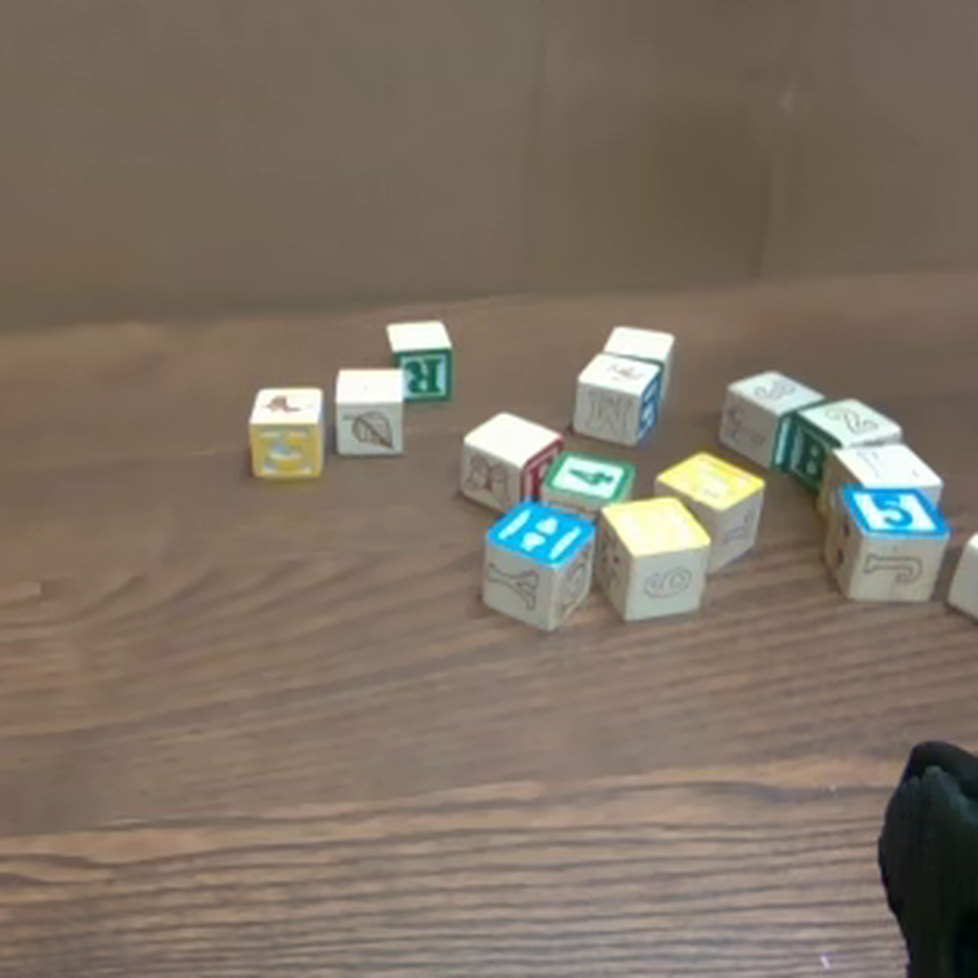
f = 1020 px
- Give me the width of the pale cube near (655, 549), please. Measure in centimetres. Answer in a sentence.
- A gripper closing on the pale cube near (655, 549) needs an opening of about 3.6 centimetres.
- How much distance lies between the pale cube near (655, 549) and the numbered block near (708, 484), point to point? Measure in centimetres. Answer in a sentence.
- From the pale cube near (655, 549) to the numbered block near (708, 484) it is 5.1 centimetres.
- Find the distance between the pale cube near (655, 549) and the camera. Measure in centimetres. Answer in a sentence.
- Along the camera's viewing axis, the pale cube near (655, 549) is 35.2 centimetres out.
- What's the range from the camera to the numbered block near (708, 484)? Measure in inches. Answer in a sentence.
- The numbered block near (708, 484) is at a depth of 15.2 inches.
